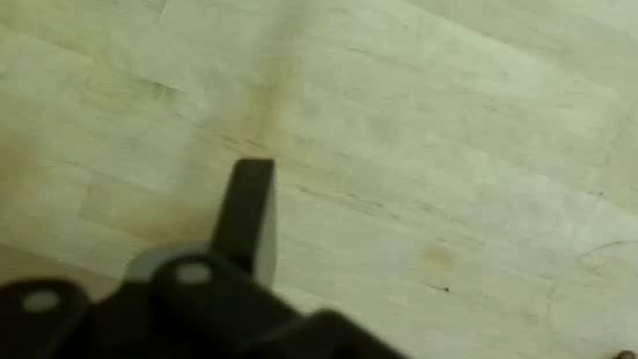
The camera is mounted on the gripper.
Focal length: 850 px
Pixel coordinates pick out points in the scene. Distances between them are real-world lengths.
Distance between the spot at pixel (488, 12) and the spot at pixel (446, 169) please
Somewhere around 0.071 metres.

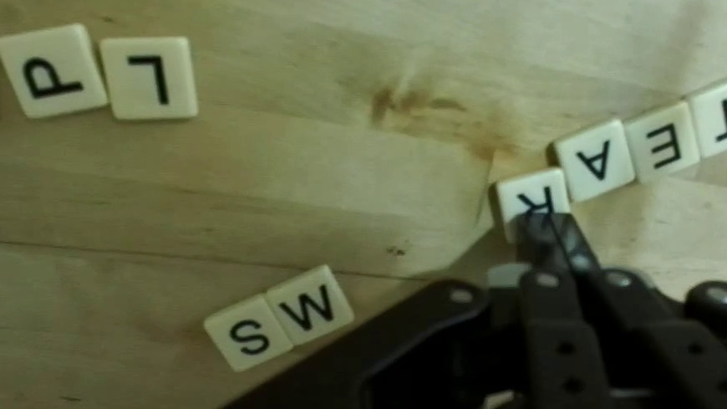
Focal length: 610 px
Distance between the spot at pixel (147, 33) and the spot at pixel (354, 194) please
Somewhere around 0.063 metres.

